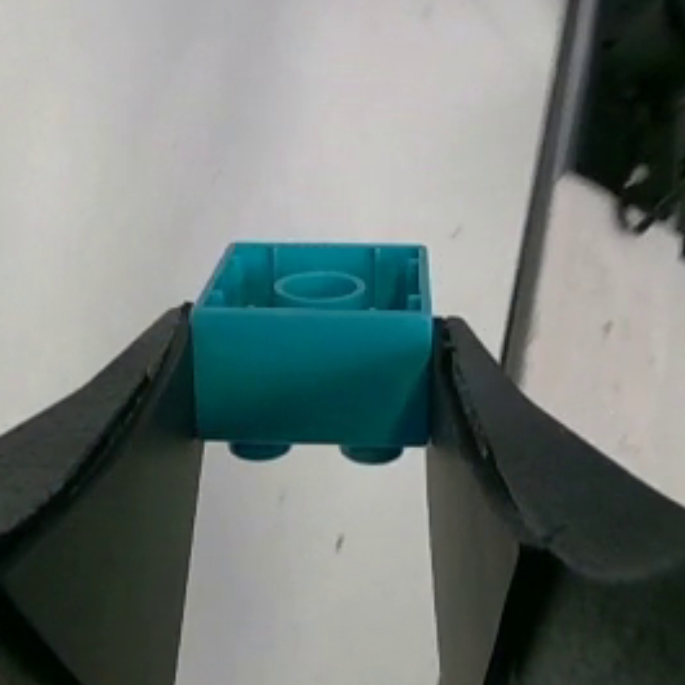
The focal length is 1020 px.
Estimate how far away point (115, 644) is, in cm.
9.1
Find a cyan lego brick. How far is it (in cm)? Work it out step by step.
Pixel: (311, 334)
Edges: (195, 352), (430, 352)
Span in the image = 430 − 195 = 235 px
Physical span ≈ 3.0 cm
Distance from the camera = focal length × physical span / span in the image = 1020 × 3.0 / 235 = 13.0 cm
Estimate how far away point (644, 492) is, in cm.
8.4
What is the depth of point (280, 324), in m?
0.129
